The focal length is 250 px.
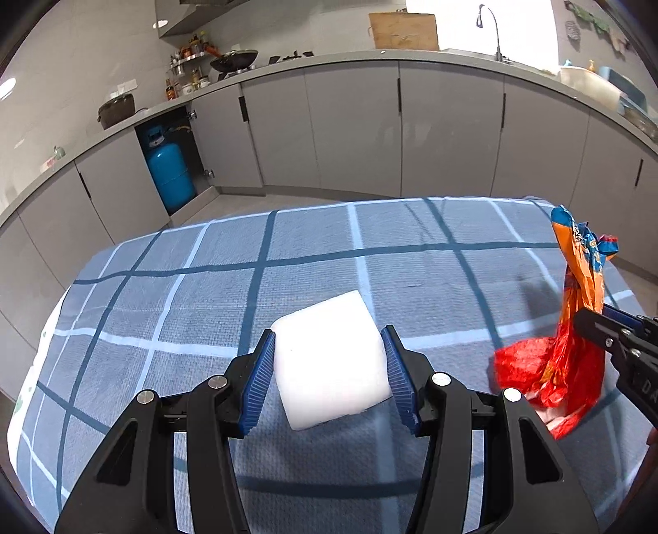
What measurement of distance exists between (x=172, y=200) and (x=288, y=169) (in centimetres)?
82.3

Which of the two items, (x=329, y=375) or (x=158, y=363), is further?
(x=158, y=363)

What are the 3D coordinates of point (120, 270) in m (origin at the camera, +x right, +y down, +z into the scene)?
(-0.319, 0.001, 0.300)

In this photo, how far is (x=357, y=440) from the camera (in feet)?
0.440

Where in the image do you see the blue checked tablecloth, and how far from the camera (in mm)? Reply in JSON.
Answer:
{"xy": [312, 242], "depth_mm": 283}

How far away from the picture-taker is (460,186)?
98.0 centimetres

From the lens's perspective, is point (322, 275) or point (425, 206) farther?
point (425, 206)

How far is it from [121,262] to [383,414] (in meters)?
0.423

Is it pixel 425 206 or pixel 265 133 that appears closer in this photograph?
pixel 425 206

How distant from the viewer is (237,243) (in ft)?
0.998

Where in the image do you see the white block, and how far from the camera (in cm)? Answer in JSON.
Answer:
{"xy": [329, 362], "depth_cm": 10.8}

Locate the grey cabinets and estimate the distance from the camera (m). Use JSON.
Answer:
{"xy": [448, 131], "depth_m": 0.839}

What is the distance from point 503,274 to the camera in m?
0.214

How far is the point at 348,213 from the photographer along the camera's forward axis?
12.41 inches

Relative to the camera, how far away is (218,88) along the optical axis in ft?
3.501

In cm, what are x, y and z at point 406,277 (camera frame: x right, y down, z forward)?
(7.3, 0.7, 22.6)

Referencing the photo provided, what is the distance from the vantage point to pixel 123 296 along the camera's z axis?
0.256m

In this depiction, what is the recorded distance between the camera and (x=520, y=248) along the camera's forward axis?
0.780 ft

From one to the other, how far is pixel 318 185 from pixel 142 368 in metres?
1.257

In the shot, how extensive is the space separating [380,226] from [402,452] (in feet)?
0.763
